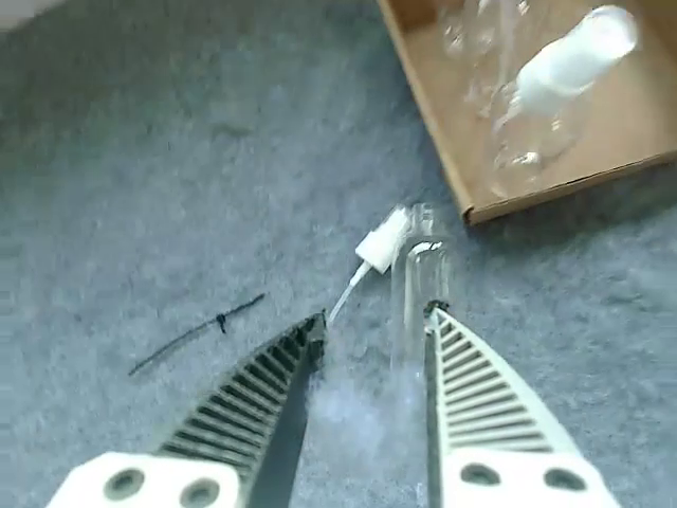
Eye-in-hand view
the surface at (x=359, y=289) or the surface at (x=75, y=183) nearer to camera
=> surface at (x=359, y=289)
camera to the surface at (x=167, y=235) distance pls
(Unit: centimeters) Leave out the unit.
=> 34.4
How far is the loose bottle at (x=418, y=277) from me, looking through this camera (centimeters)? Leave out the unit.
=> 29.5
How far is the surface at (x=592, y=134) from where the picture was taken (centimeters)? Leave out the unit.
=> 28.3
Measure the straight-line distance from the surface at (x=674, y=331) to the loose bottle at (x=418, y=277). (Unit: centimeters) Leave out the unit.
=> 13.9
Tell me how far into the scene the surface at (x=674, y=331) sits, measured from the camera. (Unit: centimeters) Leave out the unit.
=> 25.7
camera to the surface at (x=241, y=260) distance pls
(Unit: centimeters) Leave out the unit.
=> 32.6
